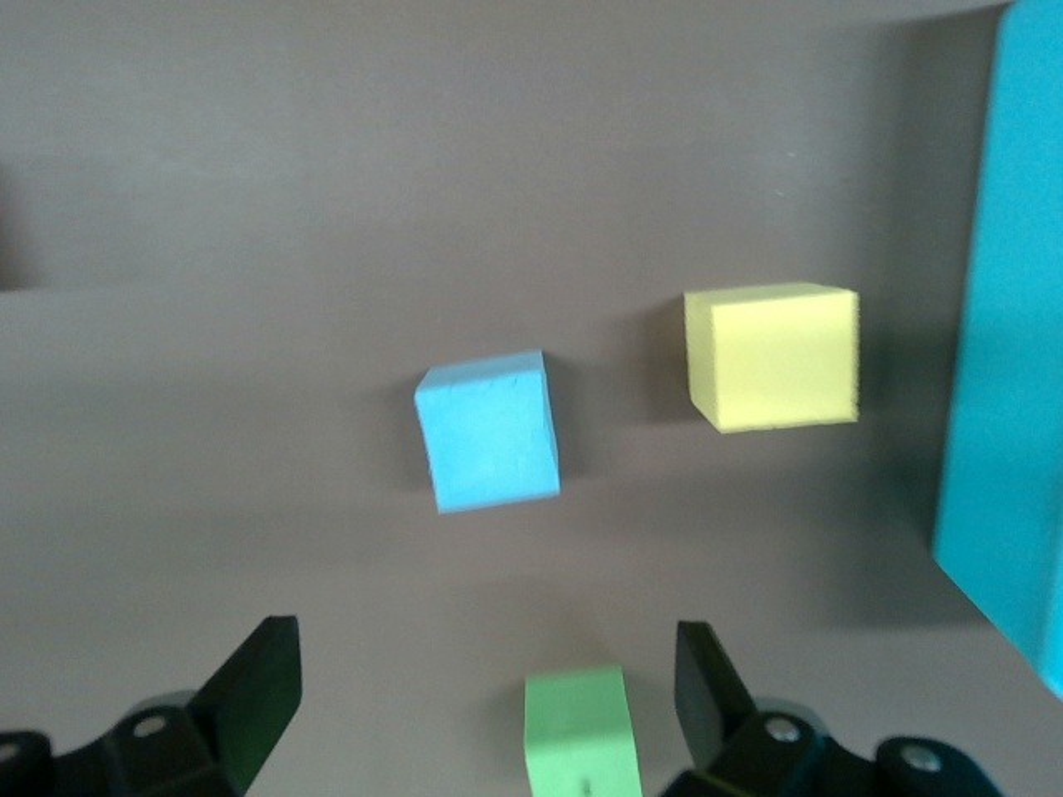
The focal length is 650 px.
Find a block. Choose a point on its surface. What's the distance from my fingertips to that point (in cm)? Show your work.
Where the fingertips would meet: at (493, 635), depth ~ 16.4 cm
Block: at (485, 415), depth ~ 30.3 cm
Forward = object depth - fingertip depth = 30.3 - 16.4 = 13.9 cm
Right of the fingertips ~ -1.3 cm
Down from the fingertips ~ -5.3 cm
Distance = sqrt(forward**2 + right**2 + down**2) = sqrt(13.9**2 + (-1.3)**2 + (-5.3)**2) = 14.9 cm
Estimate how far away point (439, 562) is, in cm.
38.2
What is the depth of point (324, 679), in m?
0.403
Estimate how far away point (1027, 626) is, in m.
0.295
